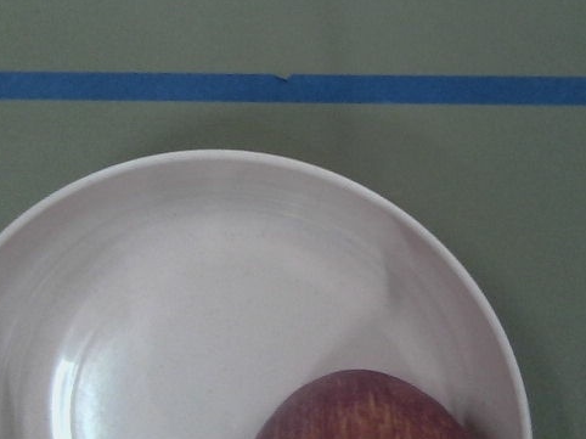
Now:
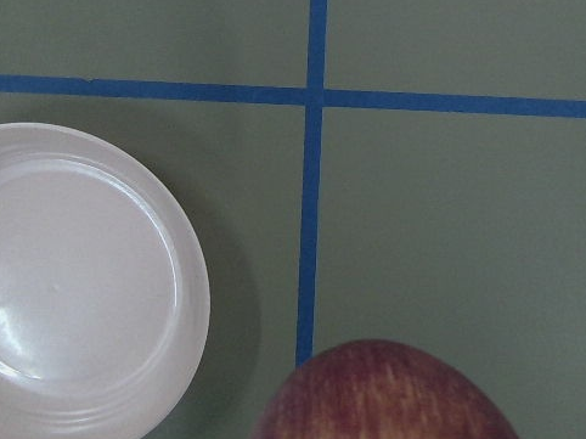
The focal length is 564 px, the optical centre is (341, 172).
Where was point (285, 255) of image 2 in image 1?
out of view
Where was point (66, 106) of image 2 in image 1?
[244, 122]
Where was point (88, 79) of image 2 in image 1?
[281, 75]
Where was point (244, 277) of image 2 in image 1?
[545, 398]
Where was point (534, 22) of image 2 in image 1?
out of view
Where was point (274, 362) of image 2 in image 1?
out of view
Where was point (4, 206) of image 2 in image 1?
[142, 293]
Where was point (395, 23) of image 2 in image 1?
out of view
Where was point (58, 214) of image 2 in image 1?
[236, 304]
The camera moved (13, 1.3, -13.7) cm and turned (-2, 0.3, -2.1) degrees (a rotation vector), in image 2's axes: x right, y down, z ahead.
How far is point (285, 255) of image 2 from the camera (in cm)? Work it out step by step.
Match in image 1: out of view, so can't triangulate
Depth: about 34.3 cm
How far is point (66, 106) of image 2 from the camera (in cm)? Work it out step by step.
Match in image 1: (244, 122)
Lens distortion: small
Corrected for the turn = (244, 122) rotated by (2, -0.3, 2.1) degrees = (243, 98)
Shift in x = 243 - 66 = 177 px
Pixels from centre = 243 - 341 = -98 px
Depth = (focal length * move right - pixels from centre * move ahead) / shift = (564 * 13 - (-98) * (-13.7)) / 177 = (7332 - 1342.6) / 177 = 5989.4 / 177 = 33.8 cm
